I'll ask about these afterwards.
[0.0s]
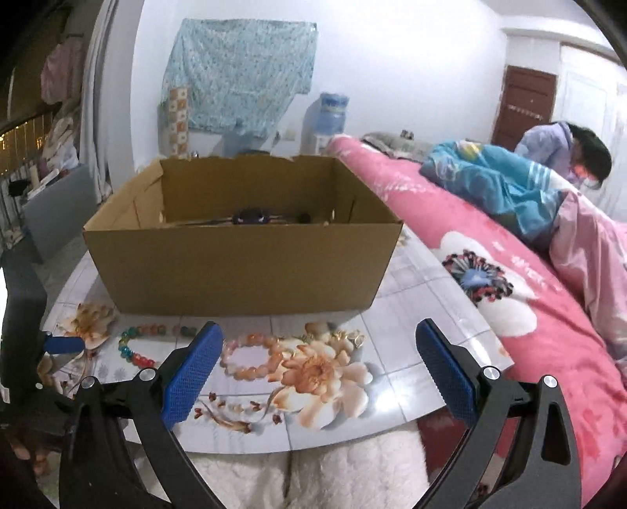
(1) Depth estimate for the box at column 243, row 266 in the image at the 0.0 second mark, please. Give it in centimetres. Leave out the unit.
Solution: 19.6
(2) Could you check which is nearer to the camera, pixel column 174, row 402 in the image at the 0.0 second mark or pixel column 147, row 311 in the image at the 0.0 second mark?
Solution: pixel column 174, row 402 in the image at the 0.0 second mark
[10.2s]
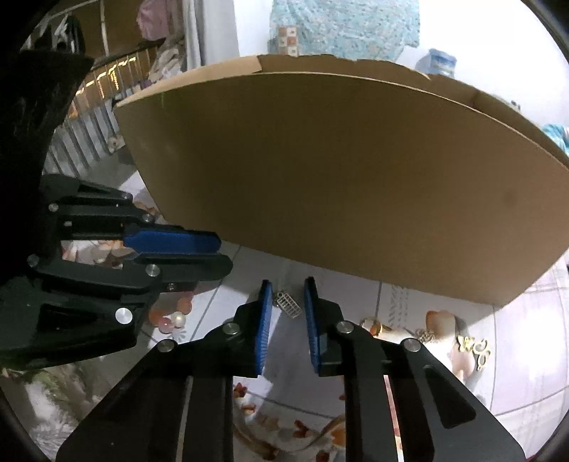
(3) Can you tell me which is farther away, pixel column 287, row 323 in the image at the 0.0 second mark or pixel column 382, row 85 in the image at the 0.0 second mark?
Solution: pixel column 382, row 85 in the image at the 0.0 second mark
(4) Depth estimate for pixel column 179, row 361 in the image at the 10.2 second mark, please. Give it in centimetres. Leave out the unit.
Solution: 6.3
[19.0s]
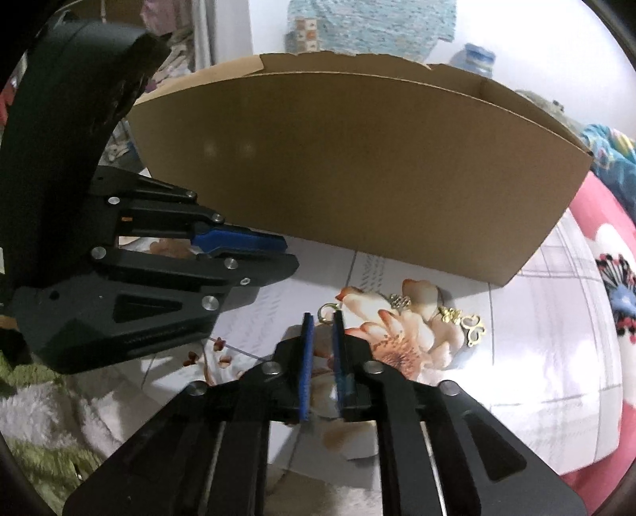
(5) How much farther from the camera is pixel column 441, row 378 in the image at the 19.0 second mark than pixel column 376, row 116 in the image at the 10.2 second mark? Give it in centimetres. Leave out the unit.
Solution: 4.4
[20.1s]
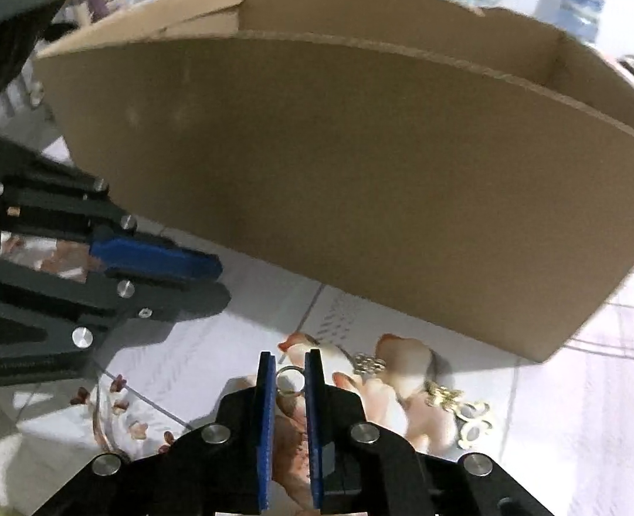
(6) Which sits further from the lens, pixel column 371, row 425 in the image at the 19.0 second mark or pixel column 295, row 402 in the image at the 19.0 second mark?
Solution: pixel column 371, row 425 in the image at the 19.0 second mark
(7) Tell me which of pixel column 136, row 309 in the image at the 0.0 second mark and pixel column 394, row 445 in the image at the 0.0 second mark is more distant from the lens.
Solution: pixel column 136, row 309 in the image at the 0.0 second mark
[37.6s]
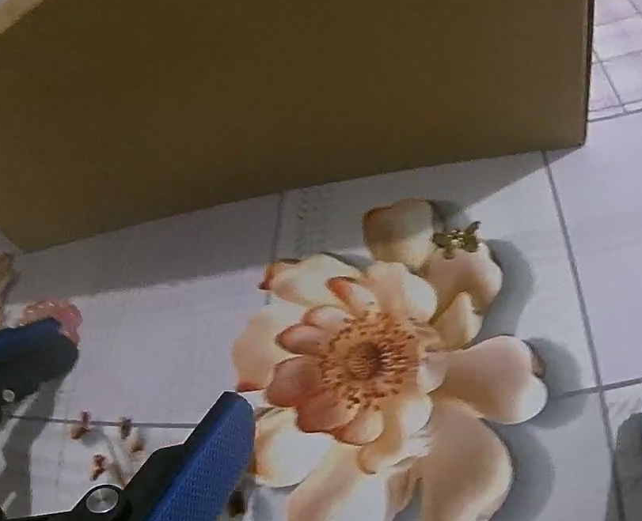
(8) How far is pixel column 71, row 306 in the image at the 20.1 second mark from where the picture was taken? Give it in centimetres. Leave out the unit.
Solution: 11.1
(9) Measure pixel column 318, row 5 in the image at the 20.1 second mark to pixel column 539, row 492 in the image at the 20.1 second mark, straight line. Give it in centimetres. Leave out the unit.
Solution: 36.3
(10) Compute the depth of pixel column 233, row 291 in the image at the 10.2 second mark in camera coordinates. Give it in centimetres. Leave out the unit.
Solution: 15.3
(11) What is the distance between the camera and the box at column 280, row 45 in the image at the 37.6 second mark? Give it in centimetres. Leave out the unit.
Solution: 12.7
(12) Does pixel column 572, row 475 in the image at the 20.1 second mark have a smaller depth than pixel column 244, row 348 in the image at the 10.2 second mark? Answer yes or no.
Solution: no
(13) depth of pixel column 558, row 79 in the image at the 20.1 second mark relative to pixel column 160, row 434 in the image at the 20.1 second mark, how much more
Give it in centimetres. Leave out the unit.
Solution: 5.0
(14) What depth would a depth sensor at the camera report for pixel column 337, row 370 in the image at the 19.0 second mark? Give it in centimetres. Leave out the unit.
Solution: 8.3
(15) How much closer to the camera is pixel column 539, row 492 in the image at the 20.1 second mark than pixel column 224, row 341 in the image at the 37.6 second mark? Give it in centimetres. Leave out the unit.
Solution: 6.0
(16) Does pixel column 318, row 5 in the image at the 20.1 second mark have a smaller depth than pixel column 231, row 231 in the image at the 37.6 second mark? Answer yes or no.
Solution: no
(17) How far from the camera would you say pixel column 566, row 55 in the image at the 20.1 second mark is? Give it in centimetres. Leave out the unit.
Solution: 16.9
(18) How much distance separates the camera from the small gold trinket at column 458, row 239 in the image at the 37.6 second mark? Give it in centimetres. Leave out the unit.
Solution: 14.7
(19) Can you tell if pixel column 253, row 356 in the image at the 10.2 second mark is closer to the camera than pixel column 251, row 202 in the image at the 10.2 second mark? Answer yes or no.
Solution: yes
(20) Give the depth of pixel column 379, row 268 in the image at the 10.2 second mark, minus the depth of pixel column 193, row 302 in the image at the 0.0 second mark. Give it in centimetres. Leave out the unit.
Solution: -7.6
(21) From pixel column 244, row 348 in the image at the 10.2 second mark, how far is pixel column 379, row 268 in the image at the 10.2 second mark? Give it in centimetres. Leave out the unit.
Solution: 10.1
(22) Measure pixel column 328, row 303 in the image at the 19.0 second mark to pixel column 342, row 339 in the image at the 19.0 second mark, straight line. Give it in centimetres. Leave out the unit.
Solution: 4.6
